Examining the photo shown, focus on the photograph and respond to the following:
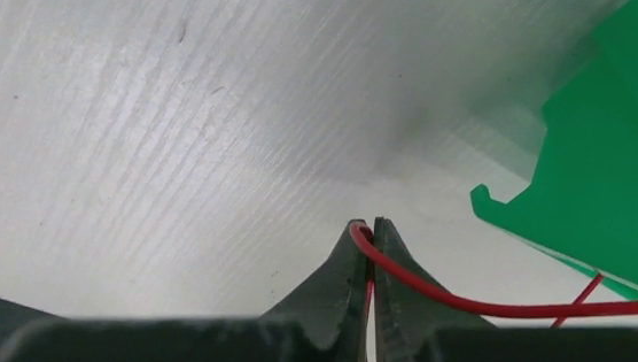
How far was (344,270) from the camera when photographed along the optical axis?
101 mm

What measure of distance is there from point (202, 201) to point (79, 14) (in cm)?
7.5

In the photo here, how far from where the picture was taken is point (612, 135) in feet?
0.365

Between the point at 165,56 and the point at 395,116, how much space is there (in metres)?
0.070

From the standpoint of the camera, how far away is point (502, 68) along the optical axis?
0.461 feet

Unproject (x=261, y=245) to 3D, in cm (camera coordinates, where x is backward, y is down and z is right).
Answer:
(-20.5, 2.6, -2.3)

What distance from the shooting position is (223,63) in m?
0.147

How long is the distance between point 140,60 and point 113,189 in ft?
0.192

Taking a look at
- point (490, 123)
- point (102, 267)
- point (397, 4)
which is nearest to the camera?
point (397, 4)

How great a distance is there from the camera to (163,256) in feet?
0.703

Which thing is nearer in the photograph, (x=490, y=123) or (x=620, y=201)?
(x=620, y=201)

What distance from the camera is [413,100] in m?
0.151

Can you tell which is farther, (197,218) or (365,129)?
(197,218)

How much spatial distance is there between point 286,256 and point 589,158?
12.9cm

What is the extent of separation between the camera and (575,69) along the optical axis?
138mm

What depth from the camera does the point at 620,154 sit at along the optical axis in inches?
4.18

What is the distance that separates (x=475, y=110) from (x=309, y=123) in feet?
0.174

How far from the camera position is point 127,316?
0.815 feet

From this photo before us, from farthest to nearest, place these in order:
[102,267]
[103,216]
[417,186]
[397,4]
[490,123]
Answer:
[102,267], [103,216], [417,186], [490,123], [397,4]

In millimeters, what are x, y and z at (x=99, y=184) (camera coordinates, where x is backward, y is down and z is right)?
(-186, 1, -77)

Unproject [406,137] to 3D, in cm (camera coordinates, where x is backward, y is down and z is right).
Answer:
(-16.2, -1.4, 2.9)

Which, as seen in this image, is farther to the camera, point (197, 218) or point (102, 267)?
point (102, 267)

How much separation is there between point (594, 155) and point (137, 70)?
0.421 feet
